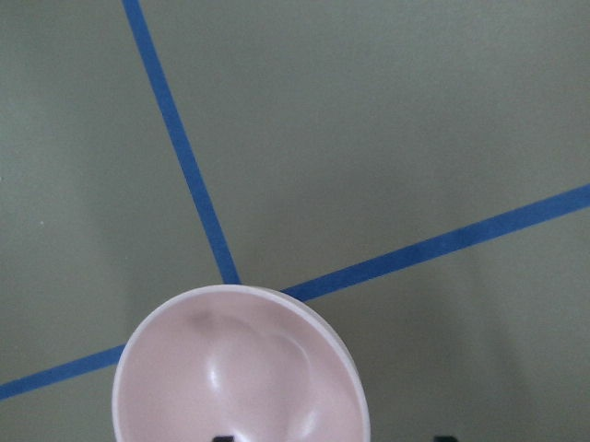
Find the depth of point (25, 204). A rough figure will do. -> approx. 30 cm
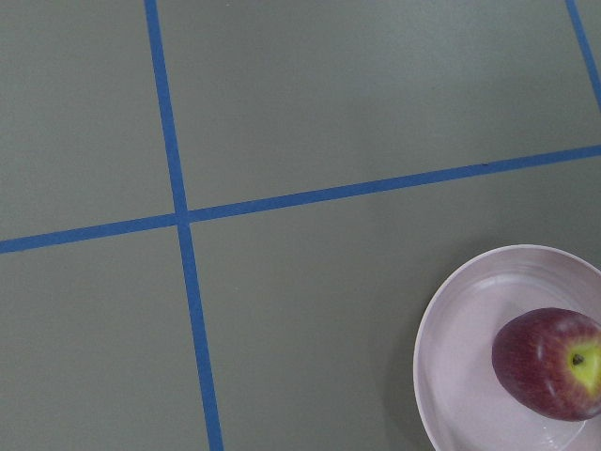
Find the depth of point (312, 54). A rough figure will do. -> approx. 39 cm
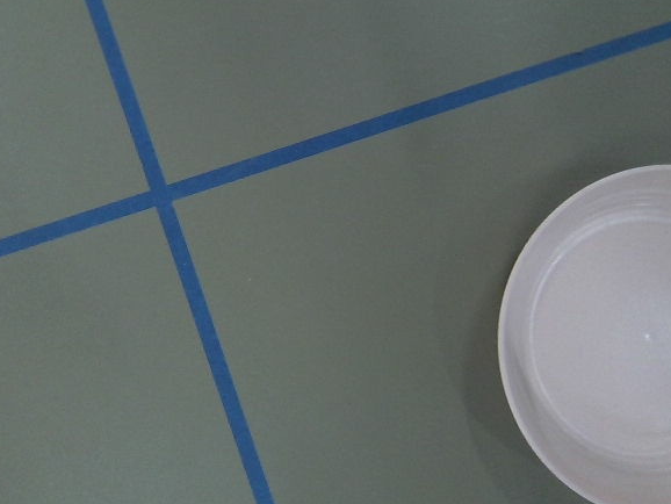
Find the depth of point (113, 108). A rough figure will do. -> approx. 31 cm
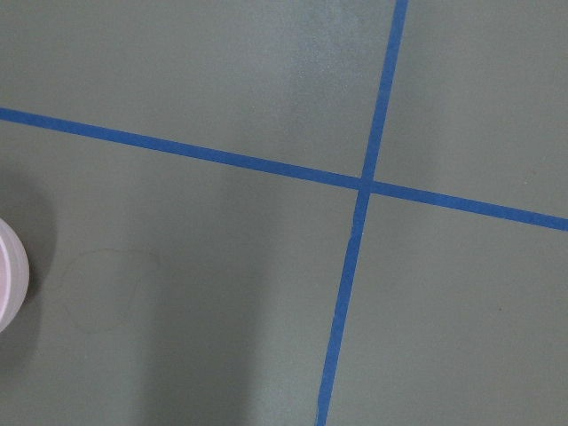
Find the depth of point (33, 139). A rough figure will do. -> approx. 34 cm
